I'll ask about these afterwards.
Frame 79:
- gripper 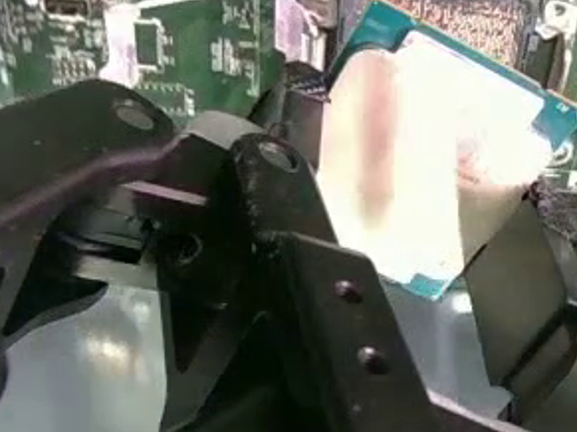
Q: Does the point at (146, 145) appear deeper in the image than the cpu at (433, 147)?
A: no
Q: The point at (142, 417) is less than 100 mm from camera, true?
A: no
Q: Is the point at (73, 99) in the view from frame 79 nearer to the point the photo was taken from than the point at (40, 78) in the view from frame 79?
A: yes
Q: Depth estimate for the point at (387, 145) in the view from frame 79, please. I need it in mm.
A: 141 mm
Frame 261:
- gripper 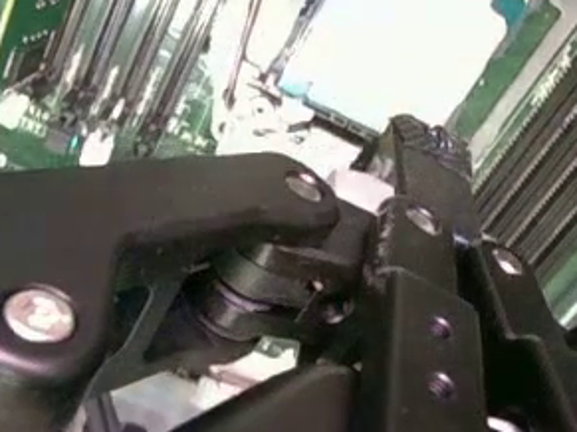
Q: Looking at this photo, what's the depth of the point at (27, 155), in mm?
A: 236 mm
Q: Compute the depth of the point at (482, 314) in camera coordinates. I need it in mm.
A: 112 mm
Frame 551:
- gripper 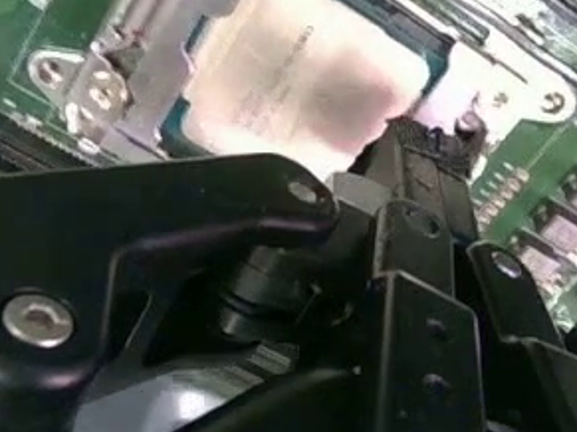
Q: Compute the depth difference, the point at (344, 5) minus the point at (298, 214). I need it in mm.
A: 49 mm
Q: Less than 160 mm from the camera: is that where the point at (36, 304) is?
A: yes
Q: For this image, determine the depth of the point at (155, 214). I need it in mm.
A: 92 mm
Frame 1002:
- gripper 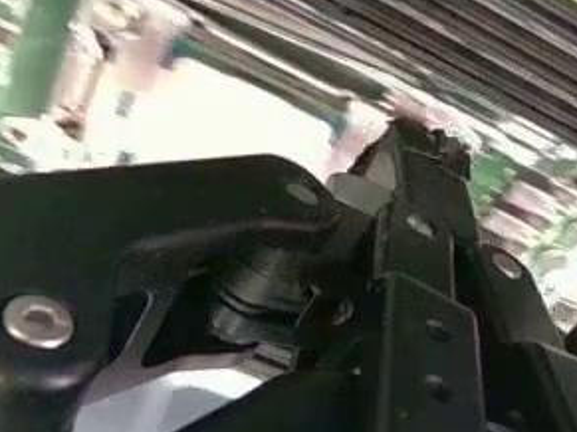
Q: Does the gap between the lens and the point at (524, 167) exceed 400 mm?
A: no
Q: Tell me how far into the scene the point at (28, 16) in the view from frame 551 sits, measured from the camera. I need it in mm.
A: 169 mm
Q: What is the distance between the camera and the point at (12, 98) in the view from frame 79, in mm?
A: 268 mm
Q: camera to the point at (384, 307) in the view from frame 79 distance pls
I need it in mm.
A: 86 mm
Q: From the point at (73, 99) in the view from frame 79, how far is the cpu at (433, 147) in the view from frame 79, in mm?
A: 66 mm
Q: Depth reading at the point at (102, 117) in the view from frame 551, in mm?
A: 173 mm
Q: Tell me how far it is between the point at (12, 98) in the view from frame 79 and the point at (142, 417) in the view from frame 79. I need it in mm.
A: 113 mm
